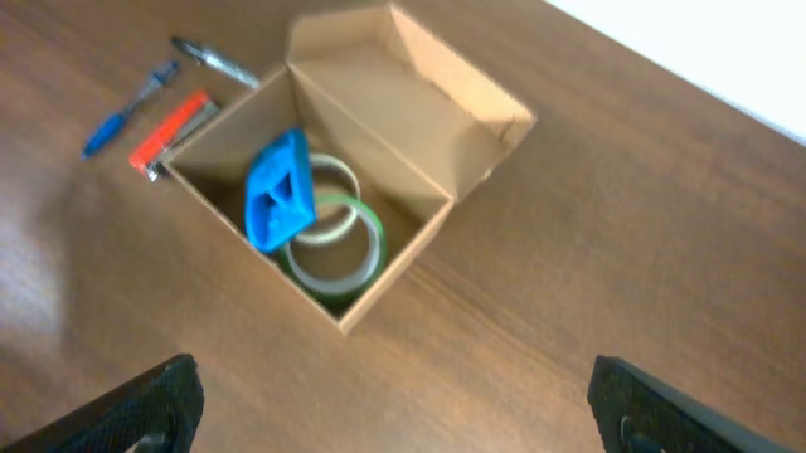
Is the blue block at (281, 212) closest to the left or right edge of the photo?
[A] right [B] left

B

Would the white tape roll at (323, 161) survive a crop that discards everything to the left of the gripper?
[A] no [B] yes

A

